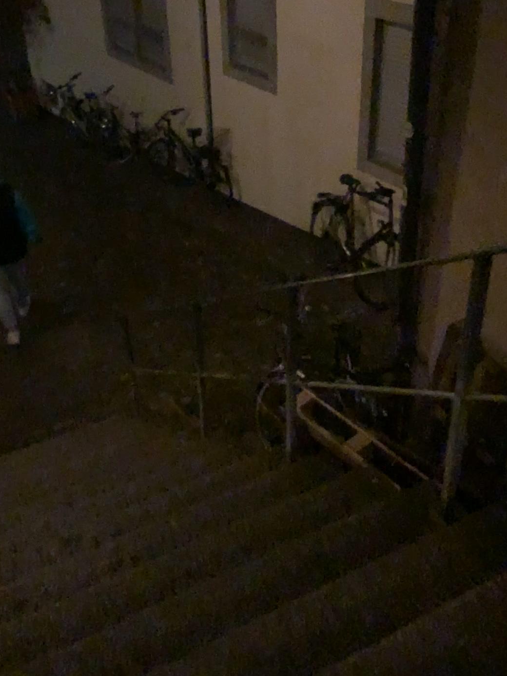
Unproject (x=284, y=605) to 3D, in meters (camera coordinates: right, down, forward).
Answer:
(0.08, 0.70, 2.03)

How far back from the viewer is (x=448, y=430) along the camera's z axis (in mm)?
2193

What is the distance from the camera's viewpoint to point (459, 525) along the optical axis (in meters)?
2.20

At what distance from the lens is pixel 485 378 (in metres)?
4.03

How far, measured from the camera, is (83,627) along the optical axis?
7.72 ft

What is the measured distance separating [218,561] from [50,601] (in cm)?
59

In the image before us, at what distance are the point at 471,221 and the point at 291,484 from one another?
169 cm

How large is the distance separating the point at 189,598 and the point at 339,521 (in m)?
0.54

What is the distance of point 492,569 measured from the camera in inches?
79.2

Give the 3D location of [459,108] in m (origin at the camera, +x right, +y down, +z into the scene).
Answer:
(0.98, -1.09, 3.71)

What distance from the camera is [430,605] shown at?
74.3 inches

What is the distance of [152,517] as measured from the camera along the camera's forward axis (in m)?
3.13

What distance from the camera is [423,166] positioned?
12.6 feet

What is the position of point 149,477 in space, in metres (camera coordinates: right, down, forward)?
(-0.51, 0.68, 3.80)

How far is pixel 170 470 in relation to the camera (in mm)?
3820
